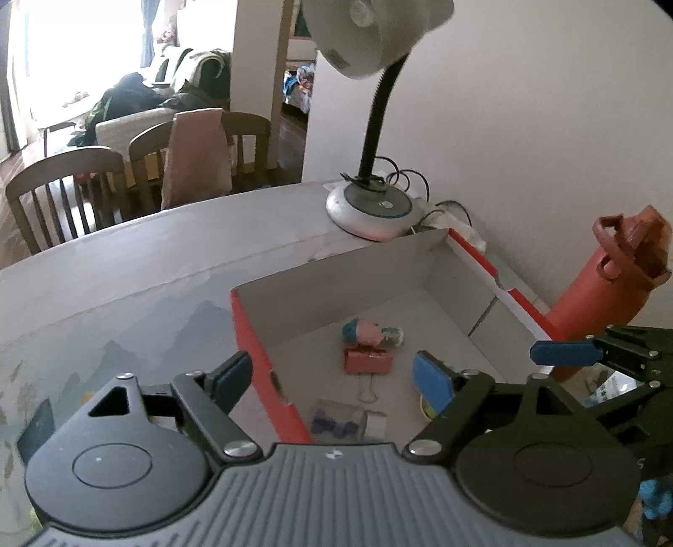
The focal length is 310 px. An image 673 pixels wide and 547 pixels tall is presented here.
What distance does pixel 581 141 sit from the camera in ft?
1.169

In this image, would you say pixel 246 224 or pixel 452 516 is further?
pixel 246 224

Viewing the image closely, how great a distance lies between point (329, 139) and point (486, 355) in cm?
78.4

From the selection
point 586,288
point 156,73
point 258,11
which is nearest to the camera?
point 586,288

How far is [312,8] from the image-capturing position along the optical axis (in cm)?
25.4

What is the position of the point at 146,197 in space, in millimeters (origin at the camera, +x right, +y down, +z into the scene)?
(-547, -237, 813)

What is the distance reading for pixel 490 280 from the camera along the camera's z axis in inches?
12.92

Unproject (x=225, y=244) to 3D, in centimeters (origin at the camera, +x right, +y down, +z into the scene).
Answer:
(-15.3, -4.7, 45.2)

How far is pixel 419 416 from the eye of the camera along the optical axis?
0.972 feet

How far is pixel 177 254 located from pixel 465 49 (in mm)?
661

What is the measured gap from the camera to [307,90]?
105.56 inches

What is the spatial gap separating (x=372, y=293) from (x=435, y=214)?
293mm

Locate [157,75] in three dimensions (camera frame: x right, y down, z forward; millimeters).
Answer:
(-1591, -1875, 2157)

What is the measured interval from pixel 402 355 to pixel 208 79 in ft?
5.862

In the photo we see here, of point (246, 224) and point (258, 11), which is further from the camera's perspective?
point (258, 11)

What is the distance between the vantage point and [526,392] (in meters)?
0.076

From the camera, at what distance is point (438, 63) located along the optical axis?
0.530 meters

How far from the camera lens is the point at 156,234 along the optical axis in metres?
0.462

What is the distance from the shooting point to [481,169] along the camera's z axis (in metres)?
0.551

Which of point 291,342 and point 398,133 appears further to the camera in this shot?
point 398,133

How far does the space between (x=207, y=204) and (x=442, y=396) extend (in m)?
0.520

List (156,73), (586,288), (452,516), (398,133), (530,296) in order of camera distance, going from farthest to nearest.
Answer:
(156,73) > (398,133) > (530,296) > (586,288) > (452,516)

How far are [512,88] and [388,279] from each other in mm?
443
